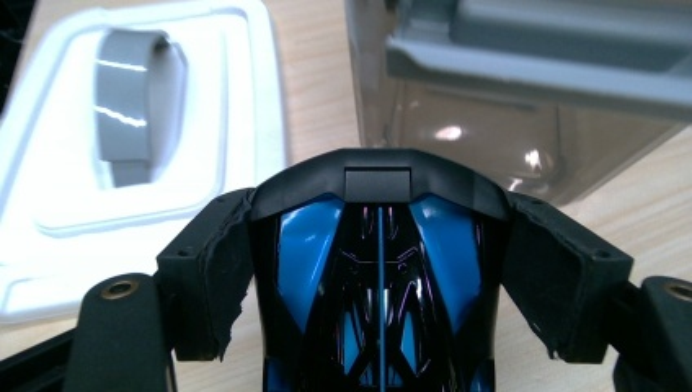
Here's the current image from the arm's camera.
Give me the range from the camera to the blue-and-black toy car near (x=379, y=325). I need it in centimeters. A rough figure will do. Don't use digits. eight centimetres
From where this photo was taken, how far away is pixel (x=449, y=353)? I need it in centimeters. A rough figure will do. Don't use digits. eight centimetres
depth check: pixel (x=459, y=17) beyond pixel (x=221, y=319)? yes
